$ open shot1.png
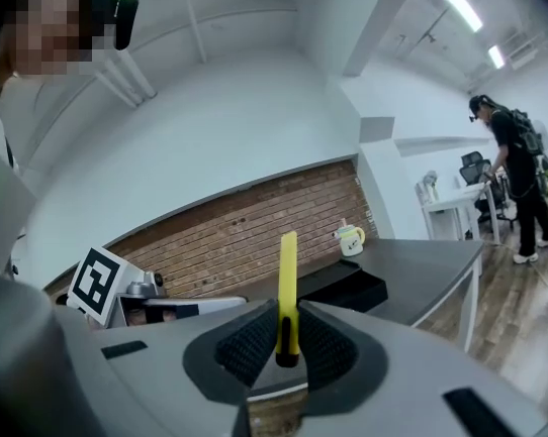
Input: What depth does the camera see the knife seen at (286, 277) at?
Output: I'd say 120 mm.
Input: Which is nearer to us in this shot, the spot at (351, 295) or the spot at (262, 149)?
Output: The spot at (351, 295) is closest.
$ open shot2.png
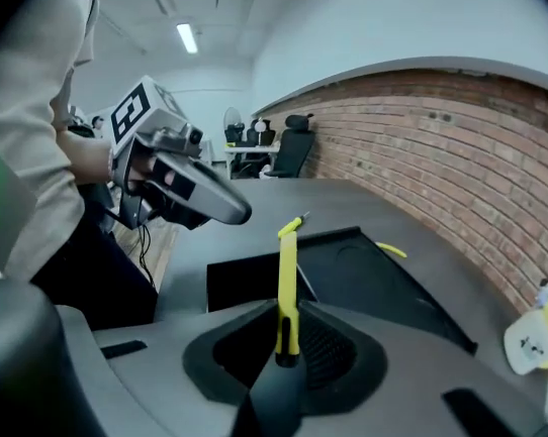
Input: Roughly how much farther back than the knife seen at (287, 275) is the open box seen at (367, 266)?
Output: Just about 51 mm.
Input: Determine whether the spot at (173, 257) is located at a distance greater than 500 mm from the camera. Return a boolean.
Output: False
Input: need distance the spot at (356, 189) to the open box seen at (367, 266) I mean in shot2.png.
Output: Somewhere around 609 mm.
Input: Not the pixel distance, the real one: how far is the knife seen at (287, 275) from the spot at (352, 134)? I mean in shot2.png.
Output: About 1109 mm.
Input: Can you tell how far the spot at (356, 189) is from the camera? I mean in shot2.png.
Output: The camera is 674 mm from the spot at (356, 189).
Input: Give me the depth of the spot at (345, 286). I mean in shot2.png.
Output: Looks like 150 mm.
